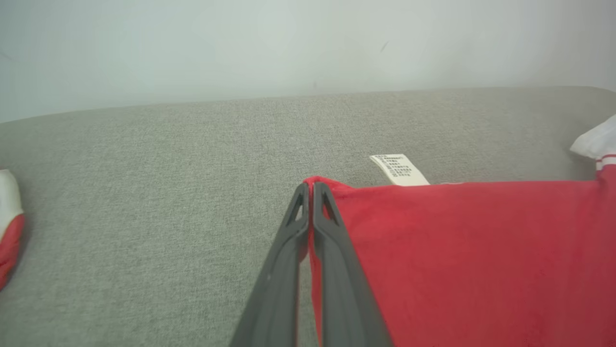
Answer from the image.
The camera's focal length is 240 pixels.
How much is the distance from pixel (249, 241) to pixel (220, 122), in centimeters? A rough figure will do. 14 centimeters
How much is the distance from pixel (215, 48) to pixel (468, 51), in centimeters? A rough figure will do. 47 centimeters
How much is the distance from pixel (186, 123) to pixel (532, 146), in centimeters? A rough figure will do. 35 centimeters
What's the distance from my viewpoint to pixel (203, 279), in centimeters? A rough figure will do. 14 centimeters
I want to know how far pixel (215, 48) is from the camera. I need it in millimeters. 358 millimeters
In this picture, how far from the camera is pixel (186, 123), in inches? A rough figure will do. 9 inches
